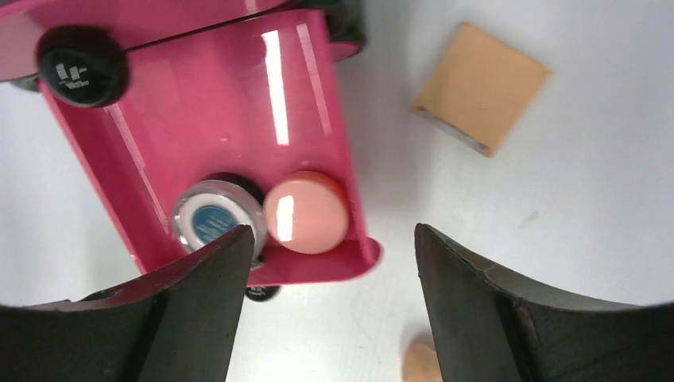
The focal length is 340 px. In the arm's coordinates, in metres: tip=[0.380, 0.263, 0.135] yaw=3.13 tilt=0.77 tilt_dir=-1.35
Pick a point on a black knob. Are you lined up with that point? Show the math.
Black knob: pixel (83, 65)
Where the gripper would land if it went straight down: (353, 206)
Error right in the picture ~ -0.083 m
Error up in the picture ~ 0.065 m
Picture right, in the arm's axes = (cos(yaw), sin(yaw)) = (cos(3.13), sin(3.13)) = (-1.000, 0.012)
Picture up, in the arm's axes = (-sin(yaw), cos(yaw)) = (-0.012, -1.000)
Move = error right * picture right + error up * picture up = -0.083 * (-1.000, 0.012) + 0.065 * (-0.012, -1.000) = (0.082, -0.066) m
New position = tip + move = (0.380, 0.263) + (0.082, -0.066) = (0.462, 0.197) m
Distance to move = sqrt(0.082**2 + (-0.066)**2) = 0.105 m
Lined up (within 0.02 m)? 0.105 >= 0.02, so no
